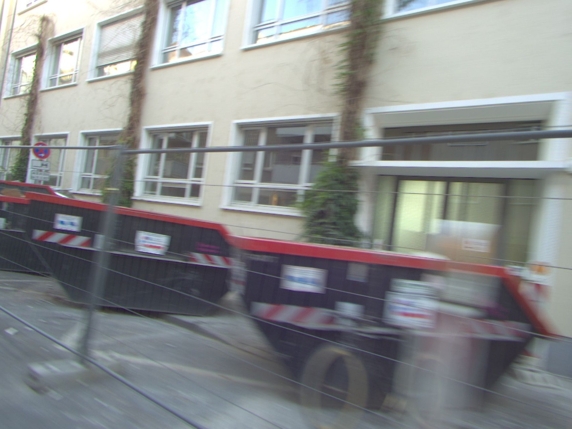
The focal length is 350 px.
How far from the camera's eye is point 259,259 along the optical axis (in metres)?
3.09

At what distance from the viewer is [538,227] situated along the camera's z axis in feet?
18.2

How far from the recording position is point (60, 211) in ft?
12.1

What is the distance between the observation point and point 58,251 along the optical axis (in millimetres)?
3564

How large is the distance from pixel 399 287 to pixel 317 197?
415cm

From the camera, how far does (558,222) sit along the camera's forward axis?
5149mm

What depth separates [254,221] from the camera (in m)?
8.25

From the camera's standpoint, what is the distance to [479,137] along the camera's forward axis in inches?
58.8

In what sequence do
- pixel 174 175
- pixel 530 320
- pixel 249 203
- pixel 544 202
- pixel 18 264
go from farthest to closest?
pixel 174 175 → pixel 249 203 → pixel 18 264 → pixel 544 202 → pixel 530 320

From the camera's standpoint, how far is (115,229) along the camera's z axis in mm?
3060

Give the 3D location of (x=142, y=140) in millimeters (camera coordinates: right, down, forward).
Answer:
(-4354, -2157, 10913)

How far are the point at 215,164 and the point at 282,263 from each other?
6517mm

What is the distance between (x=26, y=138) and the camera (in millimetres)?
15034

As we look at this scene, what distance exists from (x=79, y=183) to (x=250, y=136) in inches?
279

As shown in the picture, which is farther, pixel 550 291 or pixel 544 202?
pixel 544 202

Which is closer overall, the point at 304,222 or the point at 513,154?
the point at 513,154

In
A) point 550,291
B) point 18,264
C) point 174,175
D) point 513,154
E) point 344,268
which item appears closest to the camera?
point 344,268

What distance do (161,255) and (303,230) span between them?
305cm

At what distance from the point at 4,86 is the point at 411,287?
21.1 meters

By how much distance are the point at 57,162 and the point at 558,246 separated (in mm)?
18308

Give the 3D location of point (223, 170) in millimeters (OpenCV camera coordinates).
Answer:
(-1576, -1064, 8978)

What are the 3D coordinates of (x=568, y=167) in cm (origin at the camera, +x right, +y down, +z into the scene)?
(410, -66, 501)
